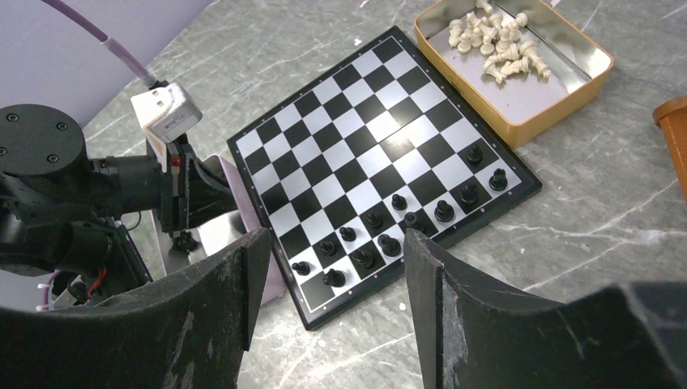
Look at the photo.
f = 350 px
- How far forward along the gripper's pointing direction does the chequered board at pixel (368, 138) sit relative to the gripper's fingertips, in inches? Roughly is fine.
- Roughly 9 in.
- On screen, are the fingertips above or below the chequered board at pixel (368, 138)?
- The fingertips appear below the chequered board at pixel (368, 138) in the photo.
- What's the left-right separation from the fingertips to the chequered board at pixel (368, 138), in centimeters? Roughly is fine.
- Approximately 3 cm to the right.
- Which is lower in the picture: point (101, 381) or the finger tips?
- Point (101, 381) is lower in the picture.
